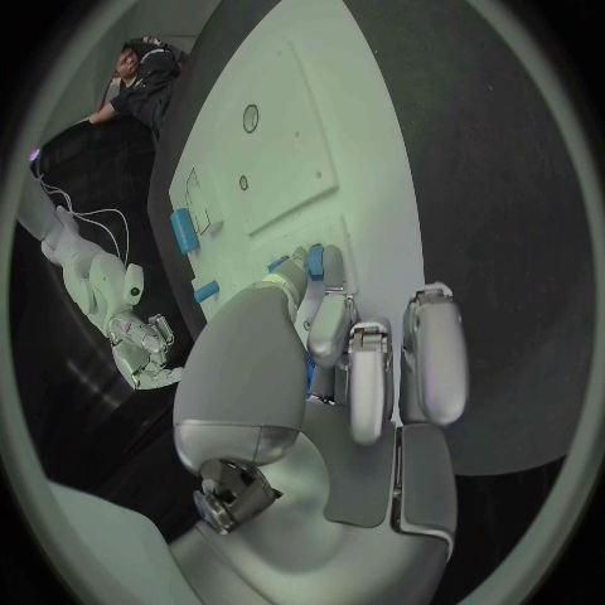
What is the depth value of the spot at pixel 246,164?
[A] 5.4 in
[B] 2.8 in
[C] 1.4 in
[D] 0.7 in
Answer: A
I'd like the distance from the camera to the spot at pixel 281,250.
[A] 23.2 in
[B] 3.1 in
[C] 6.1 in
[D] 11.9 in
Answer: C
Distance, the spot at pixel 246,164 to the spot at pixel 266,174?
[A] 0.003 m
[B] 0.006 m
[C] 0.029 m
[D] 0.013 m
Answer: C
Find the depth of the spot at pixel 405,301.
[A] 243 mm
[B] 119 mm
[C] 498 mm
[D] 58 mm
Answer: B
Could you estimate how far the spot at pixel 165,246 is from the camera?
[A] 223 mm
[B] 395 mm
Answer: B
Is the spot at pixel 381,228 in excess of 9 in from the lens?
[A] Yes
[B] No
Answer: B
